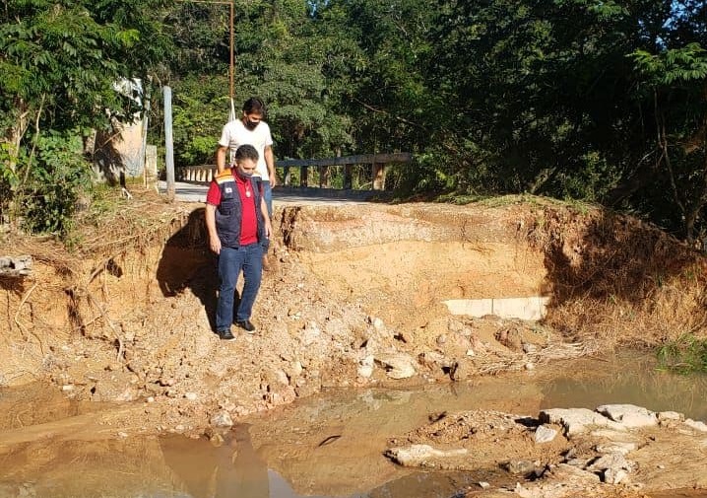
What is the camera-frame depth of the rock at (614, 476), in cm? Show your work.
Opposite edges: (603, 476), (628, 476)
Physical span parallel to the image plane ≈ 16.3 cm
Apparent span = 628 − 603 = 25 px
Focal length ≈ 720 px
Depth = focal length × physical span ÷ apparent span = 720 × 16.3 ÷ 25 = 469.4 cm
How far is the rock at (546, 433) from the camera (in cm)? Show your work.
Opposite edges: (533, 433), (557, 433)
Physical span parallel to the image plane ≈ 17.8 cm
Apparent span = 557 − 533 = 24 px
Depth = focal length × physical span ÷ apparent span = 720 × 17.8 ÷ 24 = 534.0 cm
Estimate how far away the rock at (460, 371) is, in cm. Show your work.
Opposite edges: (450, 370), (473, 370)
Physical span parallel to the image plane ≈ 22.3 cm
Apparent span = 473 − 450 = 23 px
Depth = focal length × physical span ÷ apparent span = 720 × 22.3 ÷ 23 = 698.1 cm
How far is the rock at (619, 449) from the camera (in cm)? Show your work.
Opposite edges: (596, 446), (636, 449)
Physical span parallel to the image plane ≈ 29.2 cm
Apparent span = √((636 − 596)² + (449 − 446)²) = 40 px
Depth = focal length × physical span ÷ apparent span = 720 × 29.2 ÷ 40 = 525.6 cm
